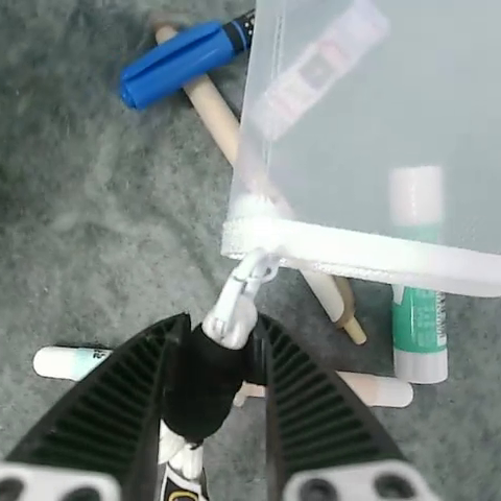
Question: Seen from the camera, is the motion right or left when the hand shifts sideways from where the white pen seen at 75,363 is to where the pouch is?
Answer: right

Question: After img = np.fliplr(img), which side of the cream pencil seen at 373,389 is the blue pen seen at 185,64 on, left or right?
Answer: right

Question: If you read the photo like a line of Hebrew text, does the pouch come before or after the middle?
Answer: before

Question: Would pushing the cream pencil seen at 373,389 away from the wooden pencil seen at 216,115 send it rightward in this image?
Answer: yes

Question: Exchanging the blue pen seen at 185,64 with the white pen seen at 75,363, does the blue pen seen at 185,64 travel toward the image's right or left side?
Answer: left

